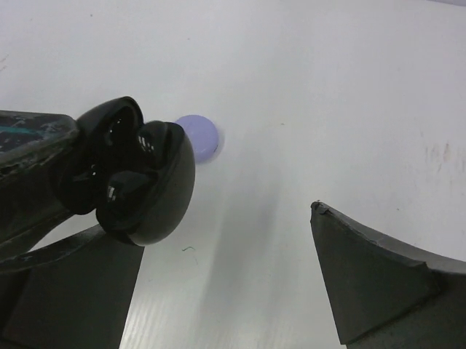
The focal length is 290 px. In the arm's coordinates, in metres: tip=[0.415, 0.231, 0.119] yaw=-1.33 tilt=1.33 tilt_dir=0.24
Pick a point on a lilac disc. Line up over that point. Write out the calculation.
Lilac disc: pixel (201, 131)
Spot straight below the gripper: (227, 247)
Offset right in the image ≈ -0.025 m
Offset up in the image ≈ 0.103 m
Image right, in the arm's axes = (cos(yaw), sin(yaw)) = (cos(-1.33), sin(-1.33)) = (0.238, -0.971)
Image up, in the arm's axes = (-sin(yaw), cos(yaw)) = (0.971, 0.238)
Move = offset right * image right + offset up * image up = -0.025 * (0.238, -0.971) + 0.103 * (0.971, 0.238) = (0.094, 0.049) m
Goal = tip + move = (0.415, 0.231) + (0.094, 0.049) = (0.509, 0.280) m
Distance to move = sqrt(0.094^2 + 0.049^2) = 0.106 m
Already lined up (within 0.02 m)? 0.106 >= 0.02, so no
